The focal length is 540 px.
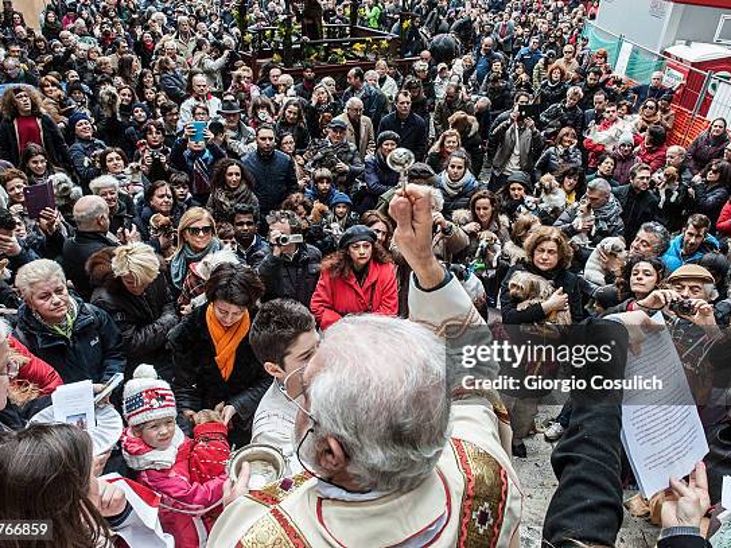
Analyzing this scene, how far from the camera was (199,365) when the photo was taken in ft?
9.67

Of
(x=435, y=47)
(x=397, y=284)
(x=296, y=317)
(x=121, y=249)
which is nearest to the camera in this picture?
(x=296, y=317)

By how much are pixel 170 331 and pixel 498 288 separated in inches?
104

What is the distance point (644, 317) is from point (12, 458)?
6.12ft

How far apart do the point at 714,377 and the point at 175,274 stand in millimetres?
3459

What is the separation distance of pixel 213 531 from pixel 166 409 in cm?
115

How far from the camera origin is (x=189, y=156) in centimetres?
575

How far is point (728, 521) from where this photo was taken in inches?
80.9

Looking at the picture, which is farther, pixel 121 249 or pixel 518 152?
pixel 518 152

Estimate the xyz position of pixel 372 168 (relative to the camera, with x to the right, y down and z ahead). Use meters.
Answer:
(0.08, -1.19, 6.11)

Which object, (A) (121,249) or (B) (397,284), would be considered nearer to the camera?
(A) (121,249)

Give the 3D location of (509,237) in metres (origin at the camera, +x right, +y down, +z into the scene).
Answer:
(1.32, -0.33, 4.93)

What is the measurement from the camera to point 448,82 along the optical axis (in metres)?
8.88

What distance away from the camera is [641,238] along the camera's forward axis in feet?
15.1

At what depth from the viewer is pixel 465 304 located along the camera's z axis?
1.43 m

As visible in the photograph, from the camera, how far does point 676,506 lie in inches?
52.8

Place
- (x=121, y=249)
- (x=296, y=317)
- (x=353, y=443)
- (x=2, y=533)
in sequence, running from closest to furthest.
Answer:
(x=353, y=443), (x=2, y=533), (x=296, y=317), (x=121, y=249)

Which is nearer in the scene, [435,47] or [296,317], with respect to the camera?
[296,317]

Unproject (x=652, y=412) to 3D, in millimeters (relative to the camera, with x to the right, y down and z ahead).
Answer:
(803, 388, 1507)

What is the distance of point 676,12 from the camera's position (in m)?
13.6

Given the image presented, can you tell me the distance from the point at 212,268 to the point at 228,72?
9.36 meters

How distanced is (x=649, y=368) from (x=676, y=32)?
15.5 metres

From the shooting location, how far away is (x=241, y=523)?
3.73ft
